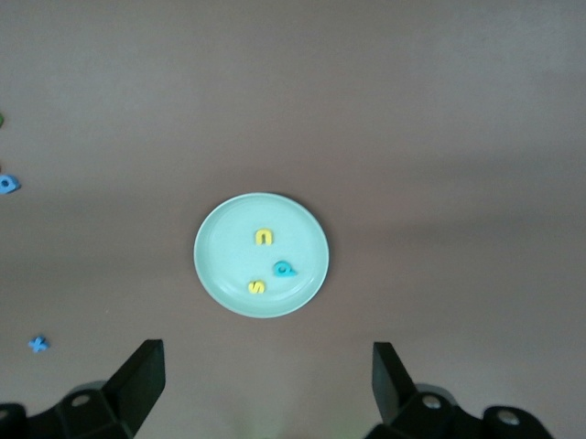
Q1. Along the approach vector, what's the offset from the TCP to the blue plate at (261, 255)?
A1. About 37.8 cm.

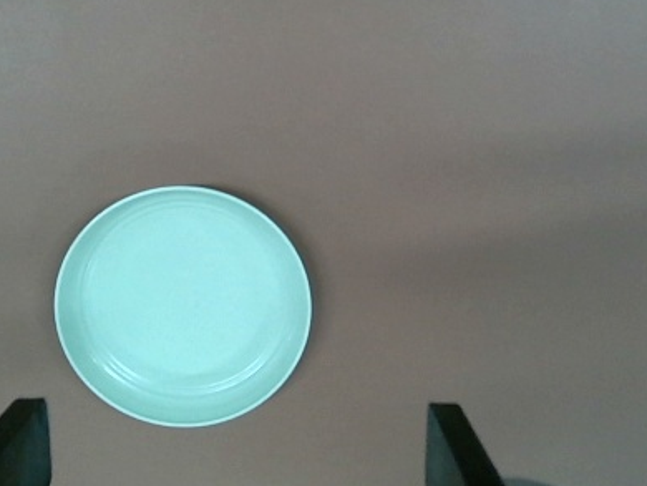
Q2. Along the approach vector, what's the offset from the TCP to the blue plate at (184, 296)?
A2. About 34.8 cm.

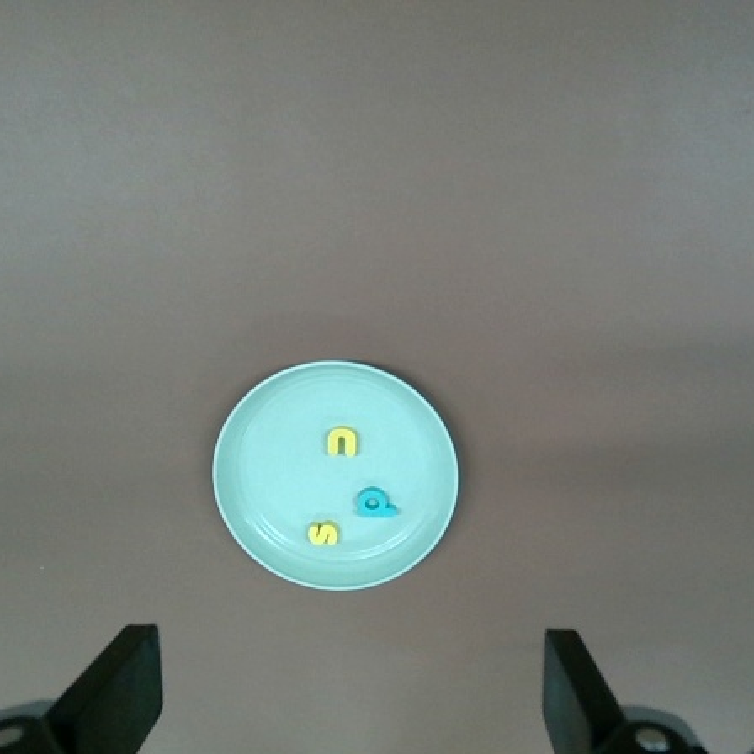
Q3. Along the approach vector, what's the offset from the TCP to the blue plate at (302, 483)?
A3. About 38.3 cm.

